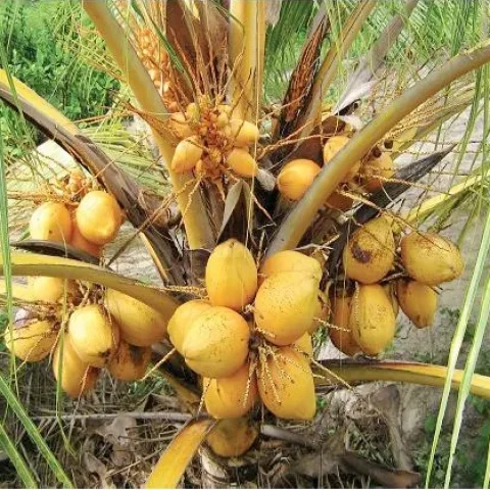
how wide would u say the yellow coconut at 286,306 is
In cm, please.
16.5 centimeters wide.

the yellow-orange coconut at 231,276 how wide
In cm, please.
I'd estimate 13.5 centimeters.

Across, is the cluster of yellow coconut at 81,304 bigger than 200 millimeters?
yes

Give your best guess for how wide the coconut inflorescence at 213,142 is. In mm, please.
roughly 285 millimeters

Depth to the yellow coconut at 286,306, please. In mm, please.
I'd estimate 3039 millimeters.

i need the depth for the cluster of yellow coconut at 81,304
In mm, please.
3389 millimeters from the camera.

